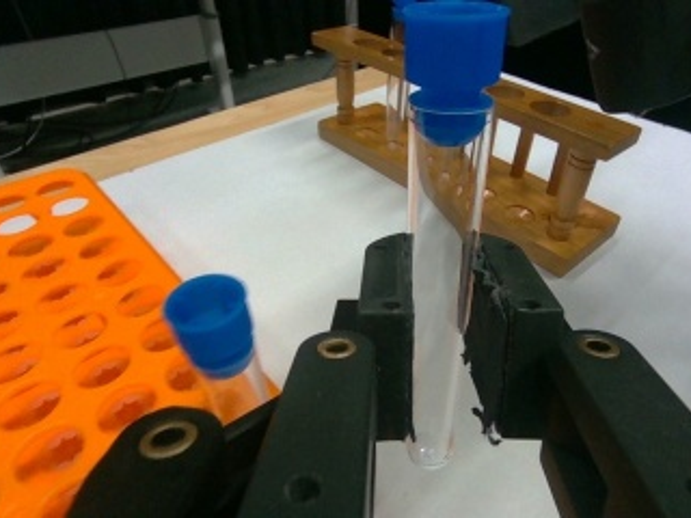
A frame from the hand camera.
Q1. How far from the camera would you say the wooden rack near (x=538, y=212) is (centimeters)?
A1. Around 30.3 centimeters

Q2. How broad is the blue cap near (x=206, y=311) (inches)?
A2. Around 0.5 inches

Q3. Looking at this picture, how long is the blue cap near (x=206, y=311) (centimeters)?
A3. Around 2.2 centimeters

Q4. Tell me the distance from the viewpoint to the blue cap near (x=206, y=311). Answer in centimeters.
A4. Around 9.6 centimeters

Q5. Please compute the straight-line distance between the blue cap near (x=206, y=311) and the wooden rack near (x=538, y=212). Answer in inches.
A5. Around 9.8 inches

